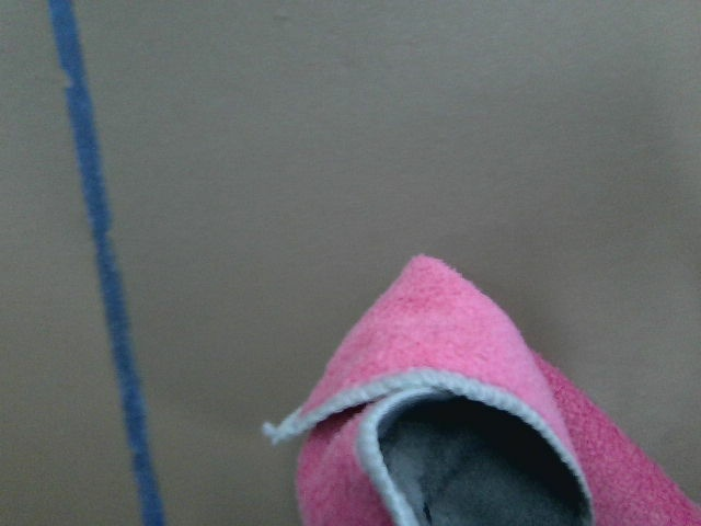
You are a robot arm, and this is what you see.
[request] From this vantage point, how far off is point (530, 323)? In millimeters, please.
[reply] The depth is 173 millimeters.
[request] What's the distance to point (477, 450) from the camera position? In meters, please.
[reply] 0.165 meters, roughly.
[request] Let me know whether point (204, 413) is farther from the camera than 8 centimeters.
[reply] Yes
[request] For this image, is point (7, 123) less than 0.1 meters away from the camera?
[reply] No
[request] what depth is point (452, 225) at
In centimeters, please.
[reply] Somewhere near 17.3 centimeters.
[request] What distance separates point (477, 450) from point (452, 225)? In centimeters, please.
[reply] About 7.5 centimeters apart.
